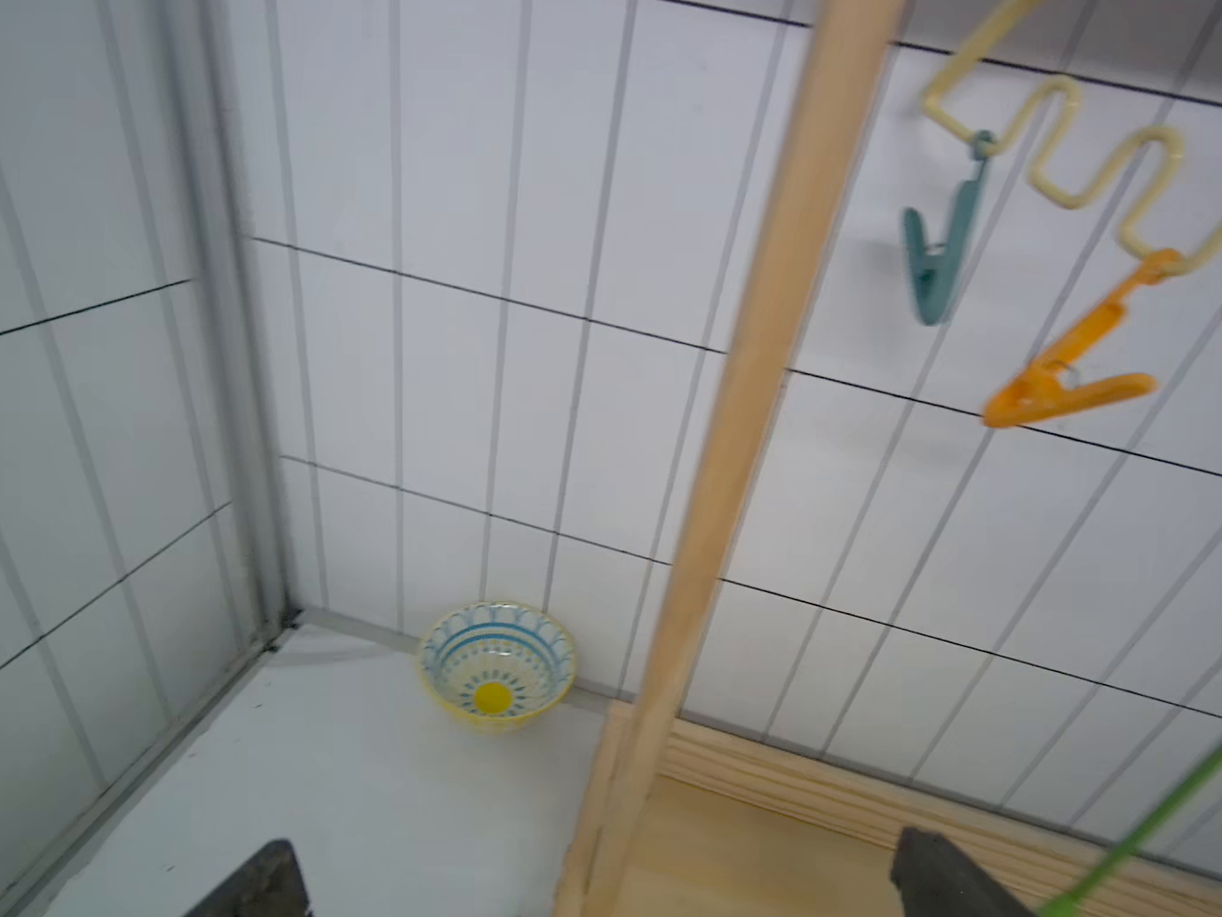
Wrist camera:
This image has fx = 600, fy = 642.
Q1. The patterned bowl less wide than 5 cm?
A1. no

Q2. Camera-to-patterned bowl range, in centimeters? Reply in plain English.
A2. Estimated at 50.2 cm.

